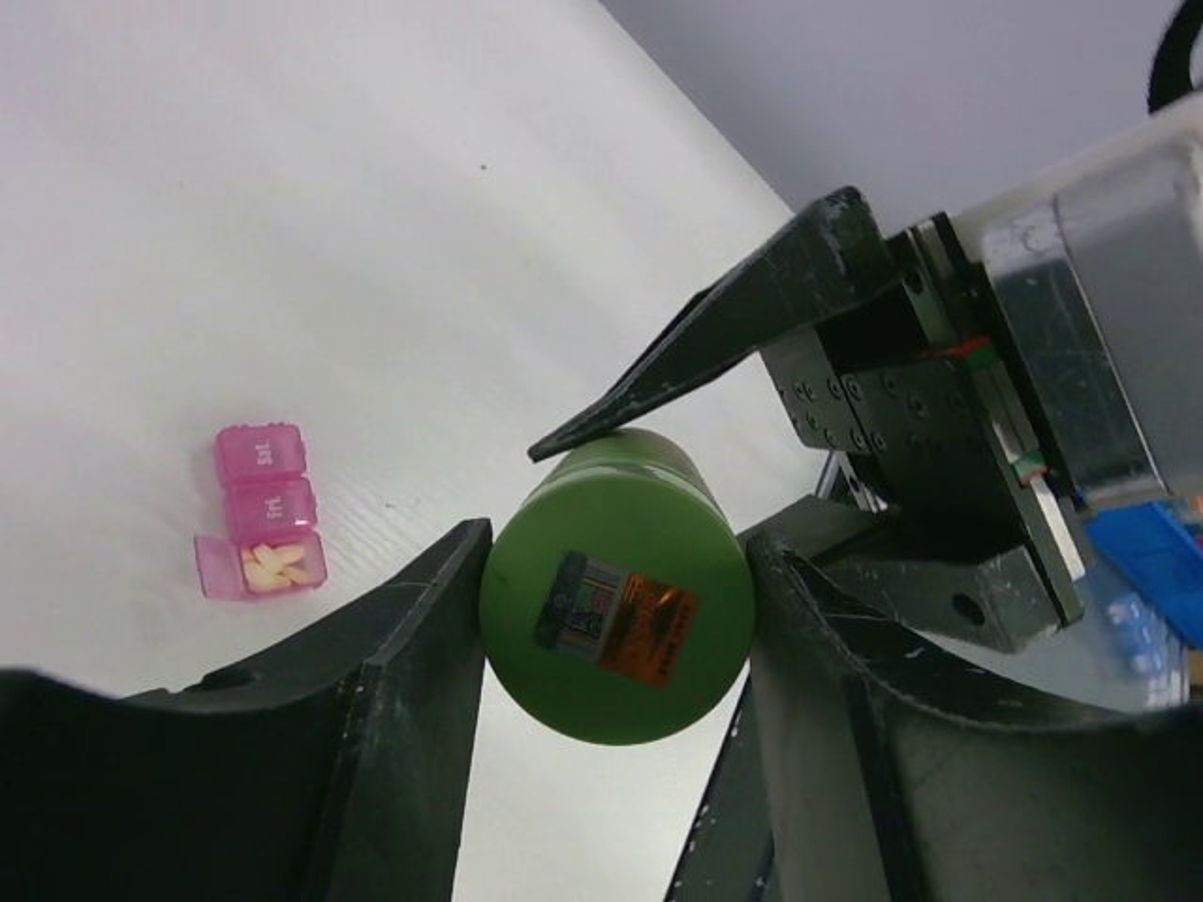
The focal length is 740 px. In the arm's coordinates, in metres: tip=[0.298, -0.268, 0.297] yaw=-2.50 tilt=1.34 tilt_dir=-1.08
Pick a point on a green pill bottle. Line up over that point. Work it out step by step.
Green pill bottle: pixel (615, 590)
Where the gripper would land: (615, 546)
Error right in the picture: about -0.010 m
Error up in the picture: about -0.014 m
Picture right, in the arm's axes = (cos(yaw), sin(yaw)) = (cos(-2.50), sin(-2.50)) = (-0.801, -0.598)
Picture up, in the arm's axes = (-sin(yaw), cos(yaw)) = (0.598, -0.801)
Move = error right * picture right + error up * picture up = -0.010 * (-0.801, -0.598) + (-0.014) * (0.598, -0.801) = (0.000, 0.017) m
Goal = tip + move = (0.298, -0.268) + (0.000, 0.017) = (0.298, -0.251) m
Length of the move = sqrt(0.000^2 + 0.017^2) = 0.017 m
Lined up to begin with (within 0.02 m)? 0.017 < 0.02, so yes
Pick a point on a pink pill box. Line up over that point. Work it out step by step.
Pink pill box: pixel (269, 555)
Where the gripper would land: (615, 546)
Error right in the picture: about -0.041 m
Error up in the picture: about 0.056 m
Picture right, in the arm's axes = (cos(yaw), sin(yaw)) = (cos(-2.50), sin(-2.50)) = (-0.801, -0.598)
Picture up, in the arm's axes = (-sin(yaw), cos(yaw)) = (0.598, -0.801)
Move = error right * picture right + error up * picture up = -0.041 * (-0.801, -0.598) + 0.056 * (0.598, -0.801) = (0.066, -0.020) m
Goal = tip + move = (0.298, -0.268) + (0.066, -0.020) = (0.364, -0.288) m
Length of the move = sqrt(0.066^2 + (-0.020)^2) = 0.069 m
Lined up to begin with (within 0.02 m)? 0.069 >= 0.02, so no
